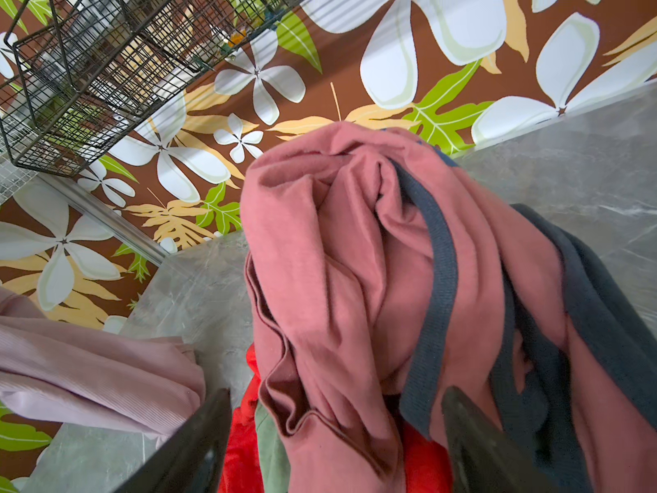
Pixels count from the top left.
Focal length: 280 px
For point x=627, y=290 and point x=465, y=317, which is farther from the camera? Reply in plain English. Point x=627, y=290 is further.
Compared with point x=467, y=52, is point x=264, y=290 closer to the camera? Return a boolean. True
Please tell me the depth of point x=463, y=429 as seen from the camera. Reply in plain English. 7.9 cm, roughly.
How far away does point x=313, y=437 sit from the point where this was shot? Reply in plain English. I'd say 16.5 cm.
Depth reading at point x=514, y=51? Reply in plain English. It's 35.2 cm away.
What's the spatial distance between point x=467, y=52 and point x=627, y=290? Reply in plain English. Just about 31.5 cm.
